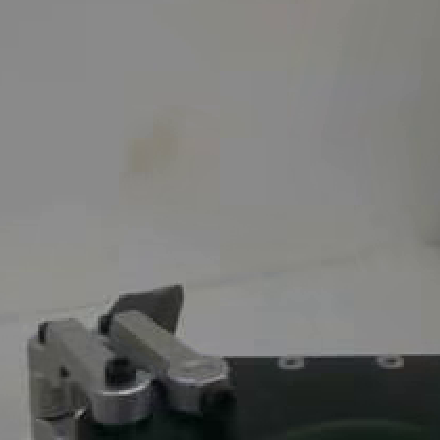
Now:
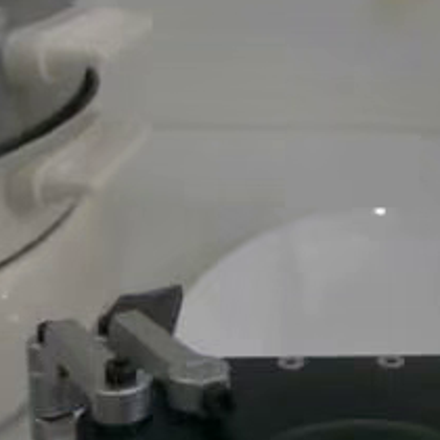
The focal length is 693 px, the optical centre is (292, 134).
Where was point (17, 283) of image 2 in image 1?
out of view
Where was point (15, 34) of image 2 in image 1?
out of view
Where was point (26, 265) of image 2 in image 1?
out of view
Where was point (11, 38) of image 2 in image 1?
out of view
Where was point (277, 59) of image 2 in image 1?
[30, 234]
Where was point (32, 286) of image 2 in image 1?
out of view
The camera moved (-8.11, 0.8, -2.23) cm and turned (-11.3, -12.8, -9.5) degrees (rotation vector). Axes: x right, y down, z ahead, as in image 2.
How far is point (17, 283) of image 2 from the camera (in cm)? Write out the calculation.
Same point in image 1: out of view, so can't triangulate
Estimated depth ≈ 33.4 cm
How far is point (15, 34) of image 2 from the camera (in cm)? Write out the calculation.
Same point in image 1: out of view, so can't triangulate
Estimated depth ≈ 30.5 cm
